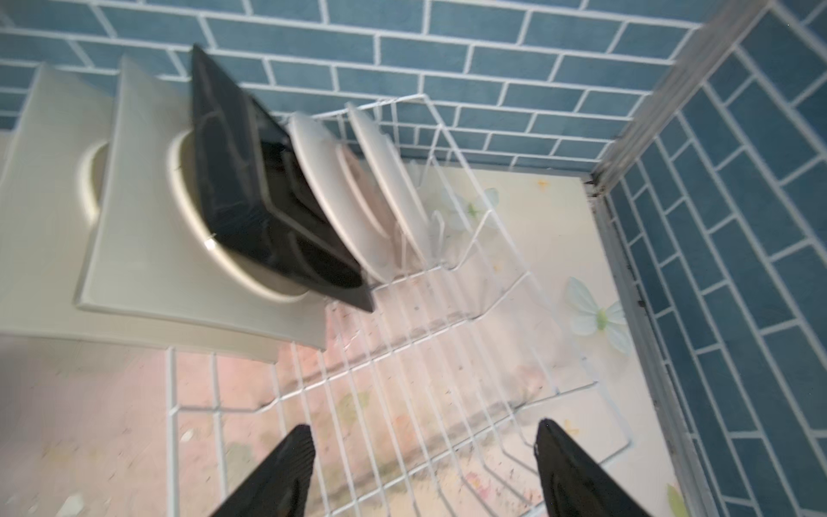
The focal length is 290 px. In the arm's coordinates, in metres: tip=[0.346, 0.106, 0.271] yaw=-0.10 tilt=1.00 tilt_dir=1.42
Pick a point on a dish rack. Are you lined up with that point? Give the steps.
Dish rack: at (432, 386)
Spot straight below the gripper: (402, 448)
Error right in the image ≈ 0.035 m
Error up in the image ≈ 0.060 m
Image right, in the arm's axes = (cos(yaw), sin(yaw)) = (cos(-0.10), sin(-0.10)) = (0.995, -0.100)
Image up, in the arm's axes = (-sin(yaw), cos(yaw)) = (0.100, 0.995)
Move = error right · image right + error up · image up = 0.035 · (0.995, -0.100) + 0.060 · (0.100, 0.995) = (0.041, 0.056) m
Target = tip + move = (0.346, 0.106) + (0.041, 0.056) = (0.387, 0.162) m
Distance to move = √(0.041² + 0.056²) = 0.069 m
Lined up (within 0.02 m)? 0.069 ≥ 0.02, so no
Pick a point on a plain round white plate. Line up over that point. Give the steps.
Plain round white plate: at (331, 169)
Spot straight below the gripper: (402, 448)
Error right in the image ≈ -0.073 m
Error up in the image ≈ 0.211 m
Image right, in the arm's axes = (cos(yaw), sin(yaw)) = (cos(-0.10), sin(-0.10)) = (0.995, -0.100)
Image up, in the arm's axes = (-sin(yaw), cos(yaw)) = (0.100, 0.995)
Move = error right · image right + error up · image up = -0.073 · (0.995, -0.100) + 0.211 · (0.100, 0.995) = (-0.052, 0.217) m
Target = tip + move = (0.346, 0.106) + (-0.052, 0.217) = (0.294, 0.323) m
Distance to move = √((-0.052)² + 0.217²) = 0.223 m
Lined up to begin with (within 0.02 m)? 0.223 ≥ 0.02, so no
